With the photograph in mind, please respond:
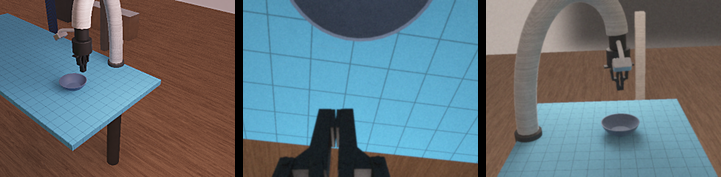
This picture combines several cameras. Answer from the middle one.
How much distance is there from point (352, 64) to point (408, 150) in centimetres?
17.4

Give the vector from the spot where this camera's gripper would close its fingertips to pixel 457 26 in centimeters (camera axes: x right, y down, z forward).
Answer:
(11.4, -8.2, 9.1)

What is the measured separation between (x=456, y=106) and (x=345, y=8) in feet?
0.628

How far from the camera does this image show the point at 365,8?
22.5 centimetres

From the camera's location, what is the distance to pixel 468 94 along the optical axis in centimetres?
30.5

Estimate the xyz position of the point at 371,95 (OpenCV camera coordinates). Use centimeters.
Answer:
(1.4, 0.9, 30.5)

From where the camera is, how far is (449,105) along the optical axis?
12.42 inches

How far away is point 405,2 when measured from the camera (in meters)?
0.212

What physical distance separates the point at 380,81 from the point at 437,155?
171 mm

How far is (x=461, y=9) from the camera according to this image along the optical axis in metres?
0.239

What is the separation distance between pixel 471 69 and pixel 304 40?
0.623 feet

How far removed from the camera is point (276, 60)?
27.2 cm

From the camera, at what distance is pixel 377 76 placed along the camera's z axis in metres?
0.287

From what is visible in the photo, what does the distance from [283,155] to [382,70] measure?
1.577 m

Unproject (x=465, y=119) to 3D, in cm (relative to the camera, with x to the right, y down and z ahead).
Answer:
(14.0, 4.2, 33.1)

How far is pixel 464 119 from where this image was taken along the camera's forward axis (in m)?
0.331

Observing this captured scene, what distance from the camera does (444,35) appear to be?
10.06 inches

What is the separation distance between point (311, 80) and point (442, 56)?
0.501 ft

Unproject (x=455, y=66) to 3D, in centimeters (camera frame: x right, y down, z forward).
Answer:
(10.8, -2.5, 27.9)
